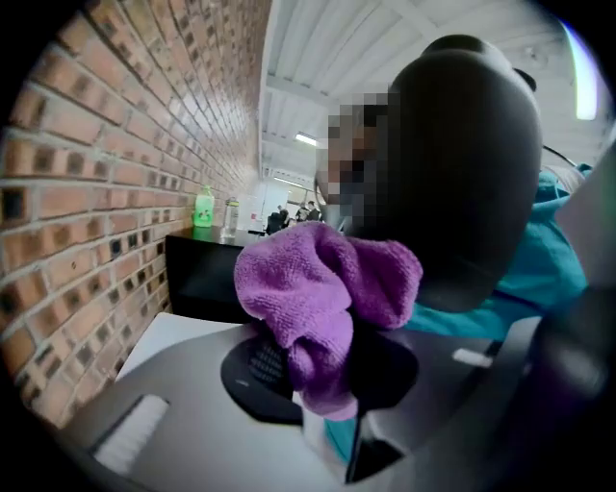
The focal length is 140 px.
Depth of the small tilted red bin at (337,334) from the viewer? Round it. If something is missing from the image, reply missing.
missing
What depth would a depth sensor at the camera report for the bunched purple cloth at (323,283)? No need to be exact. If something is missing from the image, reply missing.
around 83 mm
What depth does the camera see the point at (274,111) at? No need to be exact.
around 1982 mm
